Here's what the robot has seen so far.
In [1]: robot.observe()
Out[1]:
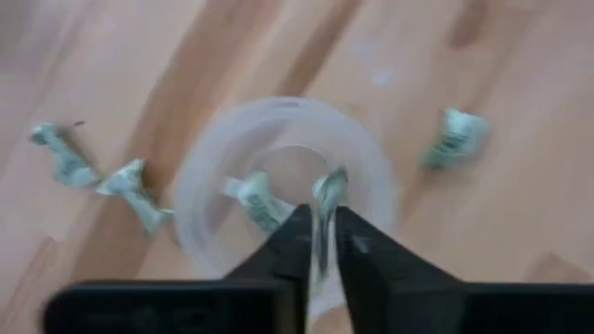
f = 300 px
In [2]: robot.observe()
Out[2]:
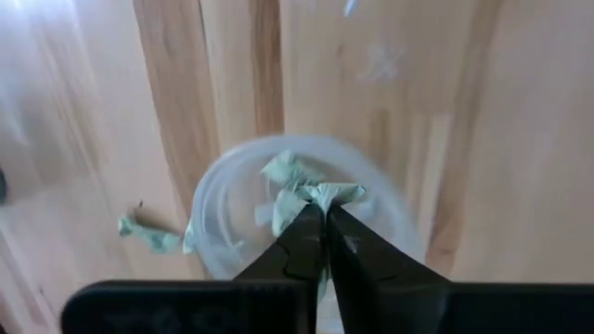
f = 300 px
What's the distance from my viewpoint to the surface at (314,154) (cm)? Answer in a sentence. The surface at (314,154) lies at roughly 17.6 cm from the camera.
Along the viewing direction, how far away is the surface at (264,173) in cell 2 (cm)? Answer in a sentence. The distance between the lens and the surface at (264,173) in cell 2 is 19.1 cm.
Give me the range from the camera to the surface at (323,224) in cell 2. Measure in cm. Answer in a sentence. The surface at (323,224) in cell 2 is at a depth of 9.3 cm.
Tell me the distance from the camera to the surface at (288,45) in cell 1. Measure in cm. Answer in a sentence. The distance from the camera to the surface at (288,45) in cell 1 is 19.9 cm.
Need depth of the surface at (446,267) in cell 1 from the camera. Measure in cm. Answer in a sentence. The scene depth at the surface at (446,267) in cell 1 is 19.9 cm.
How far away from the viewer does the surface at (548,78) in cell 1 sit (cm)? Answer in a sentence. In camera coordinates, the surface at (548,78) in cell 1 has a depth of 19.2 cm.
